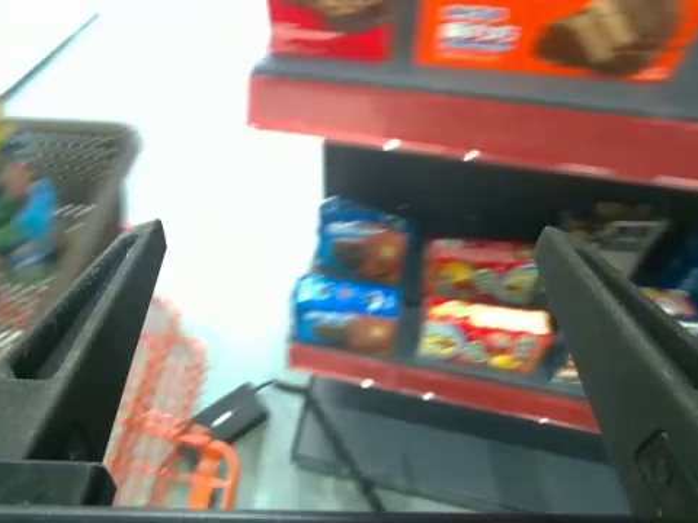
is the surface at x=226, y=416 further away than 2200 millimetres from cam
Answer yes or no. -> No
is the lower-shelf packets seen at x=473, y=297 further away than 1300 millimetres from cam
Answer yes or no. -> No
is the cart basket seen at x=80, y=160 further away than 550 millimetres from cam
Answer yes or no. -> No
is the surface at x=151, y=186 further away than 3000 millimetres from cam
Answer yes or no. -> No
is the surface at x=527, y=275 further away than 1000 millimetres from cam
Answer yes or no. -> No
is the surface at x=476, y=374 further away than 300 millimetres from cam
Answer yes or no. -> Yes
